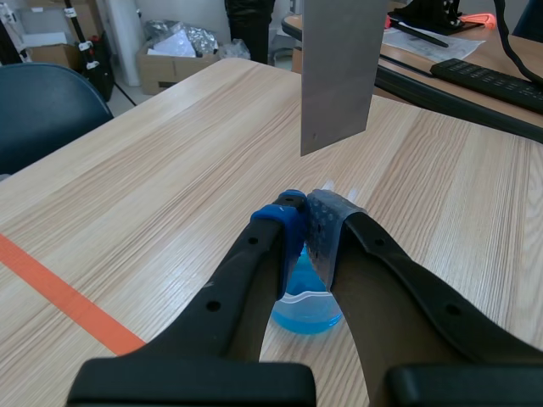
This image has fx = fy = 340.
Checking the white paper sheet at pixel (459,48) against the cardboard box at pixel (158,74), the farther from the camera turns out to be the cardboard box.
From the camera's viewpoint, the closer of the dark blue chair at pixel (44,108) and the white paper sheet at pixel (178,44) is the dark blue chair.
